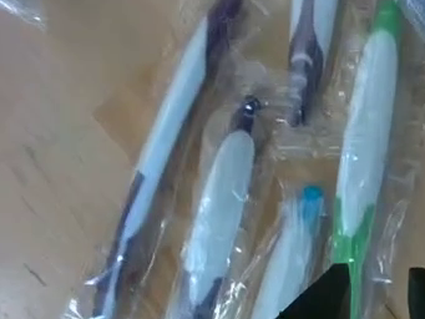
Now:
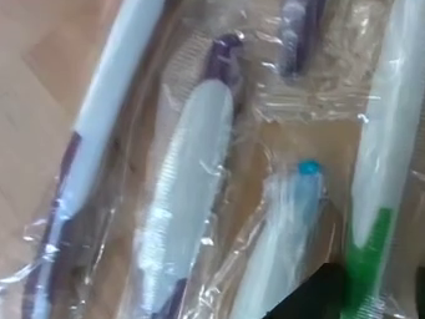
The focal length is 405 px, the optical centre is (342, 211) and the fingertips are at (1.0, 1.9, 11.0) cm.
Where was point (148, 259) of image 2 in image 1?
[193, 264]
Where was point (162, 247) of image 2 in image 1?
[203, 254]
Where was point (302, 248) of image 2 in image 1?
[309, 252]
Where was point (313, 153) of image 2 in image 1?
[315, 182]
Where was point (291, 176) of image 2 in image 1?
[299, 198]
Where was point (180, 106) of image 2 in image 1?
[215, 149]
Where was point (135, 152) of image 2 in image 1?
[182, 187]
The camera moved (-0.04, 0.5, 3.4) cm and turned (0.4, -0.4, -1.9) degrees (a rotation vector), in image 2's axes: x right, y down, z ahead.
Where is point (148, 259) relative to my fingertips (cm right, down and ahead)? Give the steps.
In image 1: (193, 264)
Lens distortion: small
Without the rotation = (193, 264) rotated by (-0.4, 0.4, 1.9) degrees = (194, 262)
Disparity in x = 194 − 148 = 46 px
Pixels from centre = 194 − 342 = -148 px
Depth = (focal length × move right − pixels from centre × move ahead) ÷ disparity = (405 × (-0.04) − (-148) × 3.4) ÷ 46 = (-16.2 − (-503.2)) ÷ 46 = 487 ÷ 46 = 10.6 cm
Right of the camera = (x − centre x) × depth ÷ focal length = (148 − 342) × 10.6 ÷ 405 = -5.1 cm
Down from the camera = (y − centre y) × depth ÷ focal length = (259 − 211) × 10.6 ÷ 405 = 1.3 cm
From the fingertips = (right, down, depth) − fingertips = (-5.1, 1.3, 10.6) − (1.0, 1.9, 11.0) = (-6.1, -0.6, -0.4) cm
Would closing now pinch that exact spot? no
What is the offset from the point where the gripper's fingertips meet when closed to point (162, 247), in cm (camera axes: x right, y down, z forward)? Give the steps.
In image 1: (203, 254)
Lens distortion: small
Without the rotation = (203, 254) rotated by (-0.4, 0.4, 1.9) degrees = (205, 252)
Disparity in x = 205 − 162 = 43 px
Pixels from centre = 205 − 342 = -137 px
Depth = (focal length × move right − pixels from centre × move ahead) ÷ disparity = (405 × (-0.04) − (-137) × 3.4) ÷ 43 = (-16.2 − (-465.8)) ÷ 43 = 449.6 ÷ 43 = 10.5 cm
Right of the camera = (x − centre x) × depth ÷ focal length = (162 − 342) × 10.5 ÷ 405 = -4.7 cm
Down from the camera = (y − centre y) × depth ÷ focal length = (247 − 211) × 10.5 ÷ 405 = 0.9 cm
From the fingertips = (right, down, depth) − fingertips = (-4.7, 0.9, 10.5) − (1.0, 1.9, 11.0) = (-5.7, -1.0, -0.5) cm
Would closing now pinch that exact spot? no
